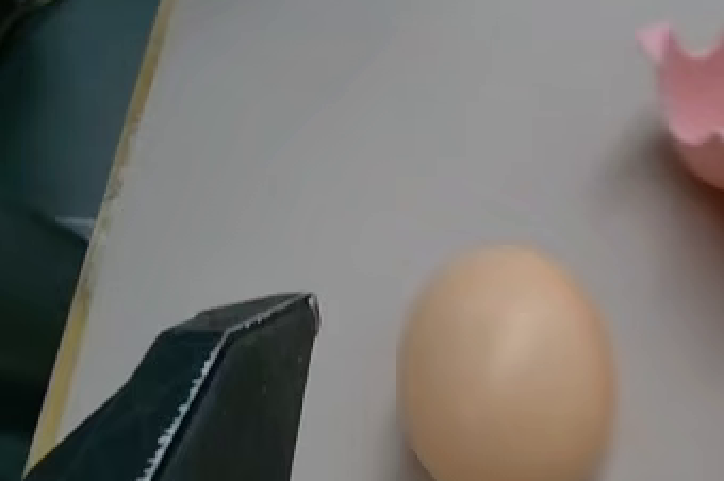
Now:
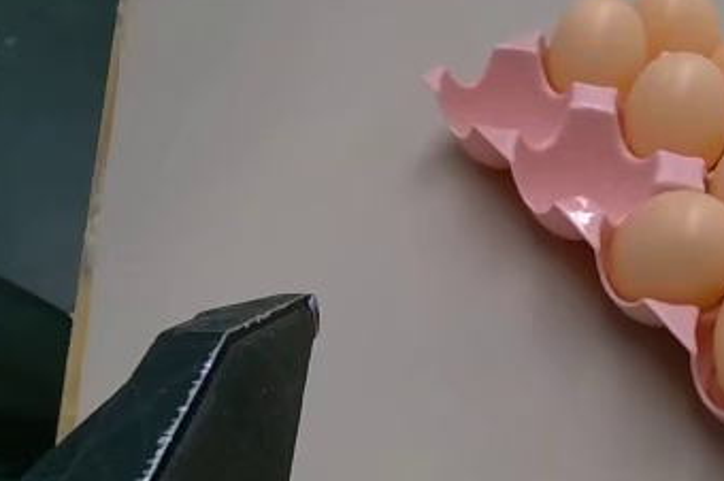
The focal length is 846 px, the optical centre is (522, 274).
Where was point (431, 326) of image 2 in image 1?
[615, 463]
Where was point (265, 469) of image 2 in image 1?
on the gripper
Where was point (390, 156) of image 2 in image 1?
[565, 152]
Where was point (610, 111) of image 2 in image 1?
out of view
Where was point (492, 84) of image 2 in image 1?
out of view
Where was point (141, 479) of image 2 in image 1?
on the gripper
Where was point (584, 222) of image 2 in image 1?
out of view
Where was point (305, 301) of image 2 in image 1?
on the gripper
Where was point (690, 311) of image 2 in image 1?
out of view
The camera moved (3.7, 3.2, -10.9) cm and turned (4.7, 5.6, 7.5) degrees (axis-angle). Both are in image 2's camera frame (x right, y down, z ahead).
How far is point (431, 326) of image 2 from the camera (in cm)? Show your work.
Match in image 1: (615, 463)
Lens distortion: small
Corrected for the turn = (615, 463) rotated by (-4.7, -5.6, -7.5) degrees = (562, 527)
Parallax in y = 527 − 326 = 201 px
Pixels from centre = 527 − 274 = 253 px
Depth = (focal length × move down − pixels from centre × move ahead) ÷ parallax = (846 × 3.2 − 253 × (-10.9)) ÷ 201 = (2707.2 − (-2757.7)) ÷ 201 = 5464.9 ÷ 201 = 27.2 cm
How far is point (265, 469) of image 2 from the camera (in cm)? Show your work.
Match in image 1: it moves with the camera, so can't triangulate
Depth by eye ≈ 8.2 cm
